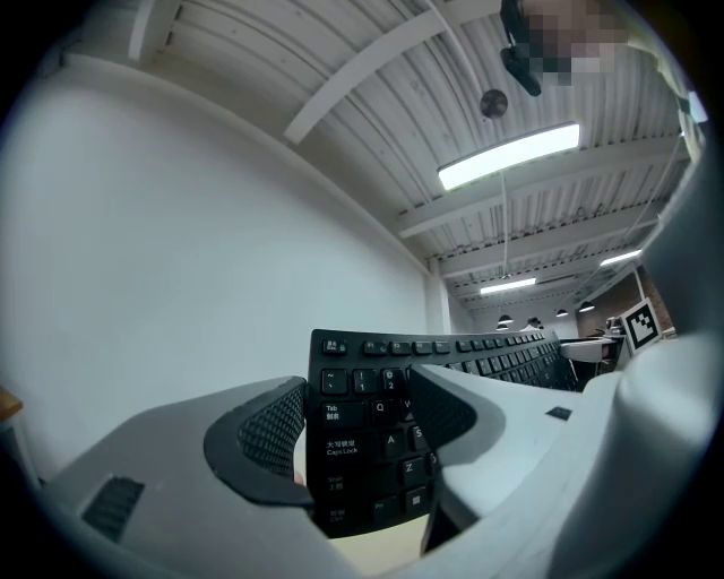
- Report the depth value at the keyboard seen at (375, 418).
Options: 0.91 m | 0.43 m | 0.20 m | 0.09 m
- 0.09 m
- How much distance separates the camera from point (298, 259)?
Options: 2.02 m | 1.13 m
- 1.13 m
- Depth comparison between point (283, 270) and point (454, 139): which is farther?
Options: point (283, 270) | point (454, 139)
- point (454, 139)
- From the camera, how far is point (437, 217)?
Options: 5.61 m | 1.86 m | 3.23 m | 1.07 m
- 1.86 m
